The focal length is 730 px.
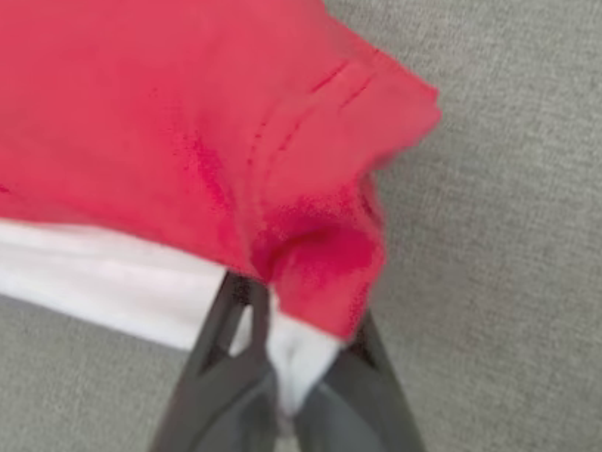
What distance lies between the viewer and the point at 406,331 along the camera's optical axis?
19.9 centimetres

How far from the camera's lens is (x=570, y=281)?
188mm

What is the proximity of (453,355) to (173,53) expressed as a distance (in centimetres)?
11.3

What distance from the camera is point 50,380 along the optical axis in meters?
0.24

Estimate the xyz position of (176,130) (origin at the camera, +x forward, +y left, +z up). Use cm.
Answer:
(19.5, 3.4, 2.6)

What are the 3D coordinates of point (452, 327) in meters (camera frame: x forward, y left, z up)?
(0.195, -0.040, -0.027)

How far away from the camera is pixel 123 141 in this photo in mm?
201

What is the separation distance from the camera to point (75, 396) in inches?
9.21

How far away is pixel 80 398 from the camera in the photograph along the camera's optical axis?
0.764 ft

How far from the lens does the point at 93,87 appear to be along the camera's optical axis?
21.4 centimetres

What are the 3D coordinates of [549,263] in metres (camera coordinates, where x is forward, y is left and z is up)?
(0.190, -0.064, -0.010)

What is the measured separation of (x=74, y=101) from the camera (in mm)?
214

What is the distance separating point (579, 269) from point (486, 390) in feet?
0.13

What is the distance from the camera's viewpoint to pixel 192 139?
0.19 m
